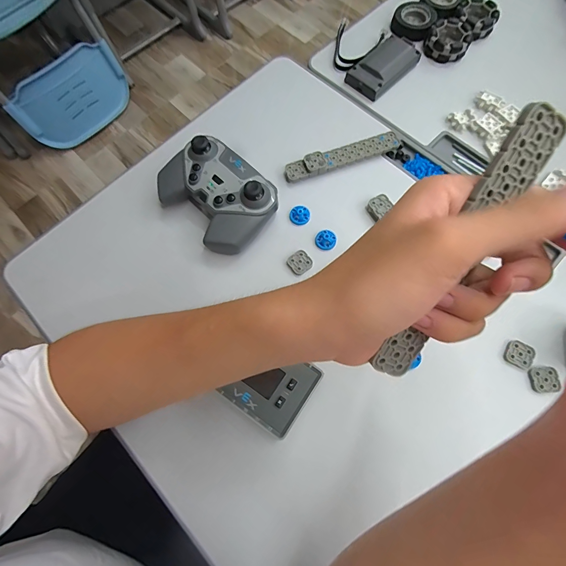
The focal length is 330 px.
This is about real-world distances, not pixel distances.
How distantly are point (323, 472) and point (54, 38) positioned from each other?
1746mm

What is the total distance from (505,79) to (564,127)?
0.43 m

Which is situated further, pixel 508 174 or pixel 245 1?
pixel 245 1

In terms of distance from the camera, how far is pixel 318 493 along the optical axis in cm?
32.1

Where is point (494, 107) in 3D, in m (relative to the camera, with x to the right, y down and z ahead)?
(0.281, -0.233, 0.439)

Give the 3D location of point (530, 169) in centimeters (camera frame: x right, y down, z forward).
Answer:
(12.0, -5.5, 16.1)

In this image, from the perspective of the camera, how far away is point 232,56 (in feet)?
4.24

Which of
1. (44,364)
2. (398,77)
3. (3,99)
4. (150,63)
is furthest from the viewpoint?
(150,63)

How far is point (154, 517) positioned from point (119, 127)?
4.316 ft

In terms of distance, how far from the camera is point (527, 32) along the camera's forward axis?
487 mm

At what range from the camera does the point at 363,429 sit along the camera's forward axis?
1.088 ft

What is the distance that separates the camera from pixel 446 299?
0.539 feet

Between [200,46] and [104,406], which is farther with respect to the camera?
[200,46]

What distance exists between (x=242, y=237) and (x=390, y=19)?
0.42 metres

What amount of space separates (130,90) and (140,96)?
0.04 meters

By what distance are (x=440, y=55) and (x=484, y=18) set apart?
0.09 metres

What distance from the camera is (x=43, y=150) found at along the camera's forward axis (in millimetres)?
1215

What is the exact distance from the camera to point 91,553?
312mm

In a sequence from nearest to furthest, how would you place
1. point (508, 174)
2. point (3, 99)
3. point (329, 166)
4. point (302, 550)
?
point (508, 174) → point (302, 550) → point (329, 166) → point (3, 99)

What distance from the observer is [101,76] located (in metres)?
1.13

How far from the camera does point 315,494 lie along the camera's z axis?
0.32 meters

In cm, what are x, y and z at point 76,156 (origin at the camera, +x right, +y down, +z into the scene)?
(-75.9, -46.5, 121.4)
